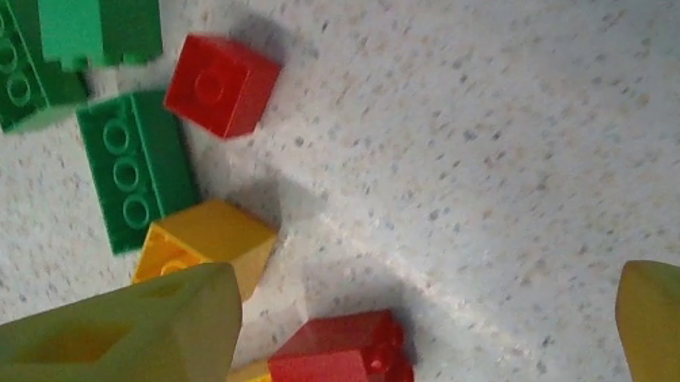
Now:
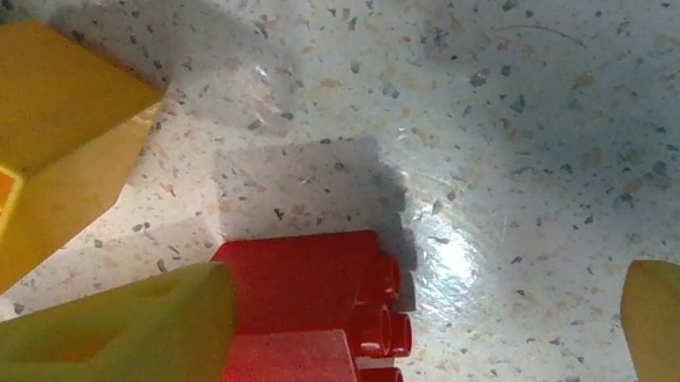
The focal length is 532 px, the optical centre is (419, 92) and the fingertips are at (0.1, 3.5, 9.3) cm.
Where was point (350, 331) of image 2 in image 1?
[363, 354]
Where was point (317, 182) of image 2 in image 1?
[356, 280]
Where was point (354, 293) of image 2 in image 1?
[368, 334]
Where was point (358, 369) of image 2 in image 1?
[369, 378]
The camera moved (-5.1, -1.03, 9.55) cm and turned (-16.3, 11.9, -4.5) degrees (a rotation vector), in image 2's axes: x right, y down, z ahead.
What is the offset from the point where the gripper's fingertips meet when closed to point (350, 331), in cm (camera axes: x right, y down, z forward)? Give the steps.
Match in image 1: (363, 354)
Lens distortion: small
Corrected for the turn = (363, 354) rotated by (16.3, -11.9, 4.5) degrees = (243, 183)
Disparity in y = 183 − 331 = -148 px
Pixels from centre = 183 − 92 = 91 px
Depth = (focal length × move down − pixels from centre × move ahead) / disparity = (532 × (-1.03) − 91 × 9.55) / (-148) = (-547.96 − 869.05) / (-148) = -1417.01 / (-148) = 9.6 cm
Right of the camera = (x − centre x) × depth / focal length = (350 − 419) × 9.6 / 532 = -1.2 cm
Down from the camera = (y − centre y) × depth / focal length = (331 − 92) × 9.6 / 532 = 4.3 cm
From the fingertips = (right, down, depth) − fingertips = (-1.2, 4.3, 9.6) − (0.1, 3.5, 9.3) = (-1.3, 0.8, 0.3) cm
Between the fingers? yes
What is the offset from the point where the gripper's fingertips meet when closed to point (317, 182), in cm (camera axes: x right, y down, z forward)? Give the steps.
Match in image 1: (356, 280)
Lens distortion: small
Corrected for the turn = (356, 280) rotated by (16.3, -11.9, 4.5) degrees = (237, 116)
Disparity in x = 237 − 317 = -80 px
Pixels from centre = 237 − 419 = -182 px
Depth = (focal length × move right − pixels from centre × move ahead) / disparity = (532 × (-5.1) − (-182) × 9.55) / (-80) = (-2713.2 − (-1738.1)) / (-80) = -975.1 / (-80) = 12.2 cm
Right of the camera = (x − centre x) × depth / focal length = (317 − 419) × 12.2 / 532 = -2.3 cm
Down from the camera = (y − centre y) × depth / focal length = (182 − 92) × 12.2 / 532 = 2.1 cm
From the fingertips = (right, down, depth) − fingertips = (-2.3, 2.1, 12.2) − (0.1, 3.5, 9.3) = (-2.4, -1.4, 2.9) cm
Between the fingers? no
